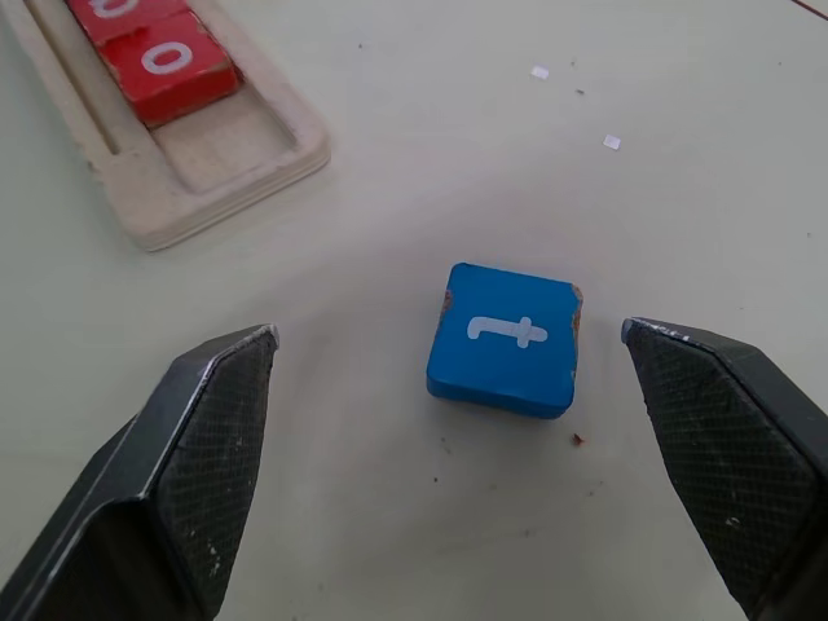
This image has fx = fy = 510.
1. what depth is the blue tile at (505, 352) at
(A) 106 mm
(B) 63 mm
(A)
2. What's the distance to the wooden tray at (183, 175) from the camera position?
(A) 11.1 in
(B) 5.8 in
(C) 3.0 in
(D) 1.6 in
(B)
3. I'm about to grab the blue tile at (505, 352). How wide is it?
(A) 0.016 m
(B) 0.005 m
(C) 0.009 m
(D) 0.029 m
(D)
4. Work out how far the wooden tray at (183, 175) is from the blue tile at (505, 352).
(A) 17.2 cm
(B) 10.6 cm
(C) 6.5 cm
(B)
